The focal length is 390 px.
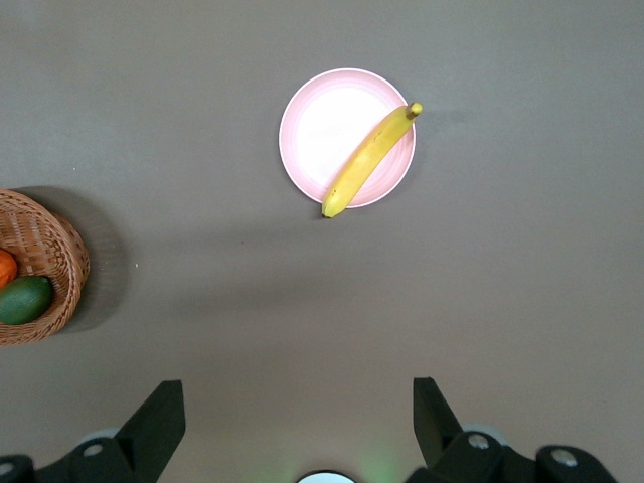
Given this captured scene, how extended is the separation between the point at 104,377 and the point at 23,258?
241mm

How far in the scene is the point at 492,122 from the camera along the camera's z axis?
562 mm

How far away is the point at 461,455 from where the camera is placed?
0.098m

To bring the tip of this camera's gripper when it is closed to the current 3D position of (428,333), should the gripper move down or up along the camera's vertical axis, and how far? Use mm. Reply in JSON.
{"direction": "down", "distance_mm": 87}

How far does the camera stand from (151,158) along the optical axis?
598mm

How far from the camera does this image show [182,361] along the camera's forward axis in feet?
2.181

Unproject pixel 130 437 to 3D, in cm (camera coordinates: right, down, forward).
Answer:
(-5.7, 5.7, 11.3)

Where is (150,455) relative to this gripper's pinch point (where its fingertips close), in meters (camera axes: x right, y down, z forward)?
(-0.043, 0.006, -0.044)

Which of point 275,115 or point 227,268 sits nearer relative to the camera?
point 275,115

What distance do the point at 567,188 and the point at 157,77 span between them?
0.630m

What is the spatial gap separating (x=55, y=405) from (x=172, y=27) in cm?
67.3

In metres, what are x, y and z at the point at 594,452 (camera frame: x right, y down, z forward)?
(0.460, 0.357, 0.659)

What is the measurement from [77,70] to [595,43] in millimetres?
745

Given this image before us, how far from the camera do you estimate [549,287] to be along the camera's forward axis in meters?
0.606

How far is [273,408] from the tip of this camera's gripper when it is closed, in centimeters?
56.3

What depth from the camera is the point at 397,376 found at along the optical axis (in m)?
0.649

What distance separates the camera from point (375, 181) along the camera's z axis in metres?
0.577

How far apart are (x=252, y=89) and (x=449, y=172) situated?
31.7 cm

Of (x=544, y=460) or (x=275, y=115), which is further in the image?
(x=275, y=115)

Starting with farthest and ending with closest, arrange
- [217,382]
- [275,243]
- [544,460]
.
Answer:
[217,382]
[275,243]
[544,460]

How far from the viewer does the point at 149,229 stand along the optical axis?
2.035 ft

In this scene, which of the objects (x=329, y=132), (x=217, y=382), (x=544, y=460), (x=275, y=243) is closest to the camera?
(x=544, y=460)

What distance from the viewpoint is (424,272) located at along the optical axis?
0.611m

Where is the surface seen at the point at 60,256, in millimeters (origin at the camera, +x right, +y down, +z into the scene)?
(-417, 21, 610)

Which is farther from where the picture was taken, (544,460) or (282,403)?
(282,403)

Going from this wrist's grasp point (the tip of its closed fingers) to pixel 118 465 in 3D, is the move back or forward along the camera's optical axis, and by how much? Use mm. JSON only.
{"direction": "back", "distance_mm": 68}

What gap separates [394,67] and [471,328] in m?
0.418
